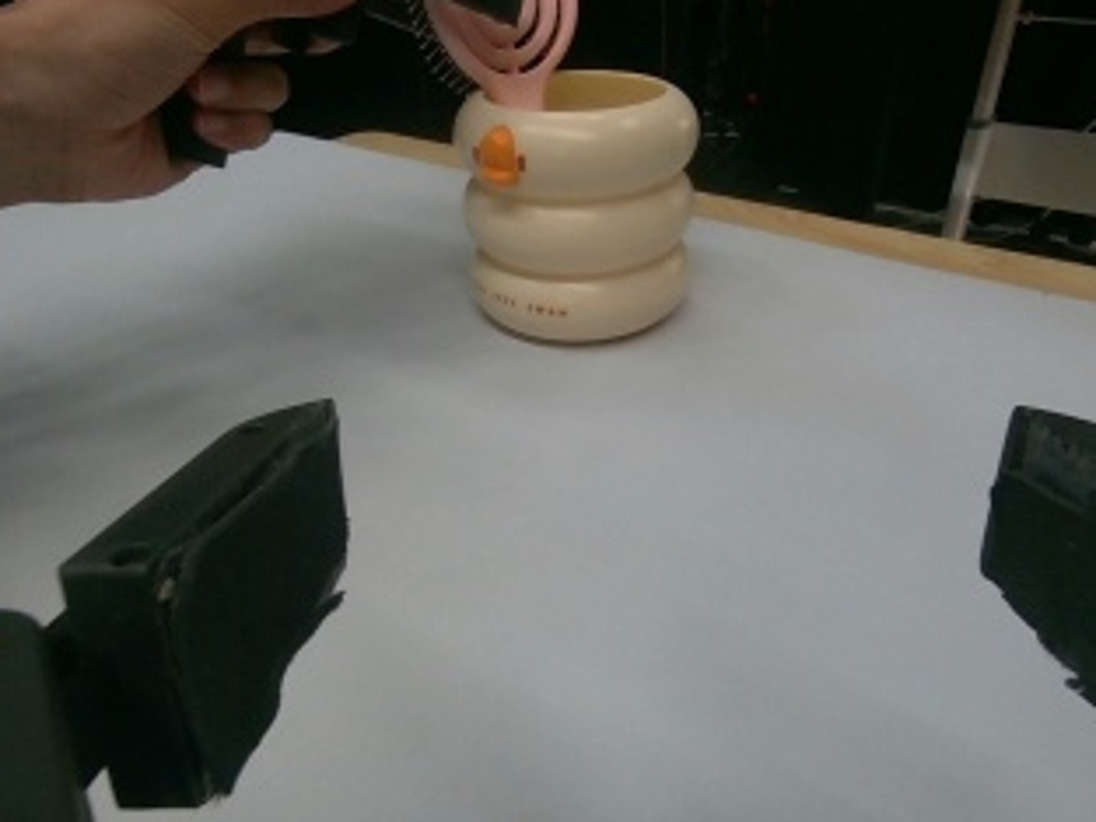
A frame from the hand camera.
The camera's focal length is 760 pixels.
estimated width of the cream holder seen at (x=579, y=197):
9.6 cm
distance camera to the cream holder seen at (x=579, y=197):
29.7 cm
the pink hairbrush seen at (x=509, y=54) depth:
30.9 cm
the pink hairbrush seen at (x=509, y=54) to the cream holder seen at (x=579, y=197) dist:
6.9 cm
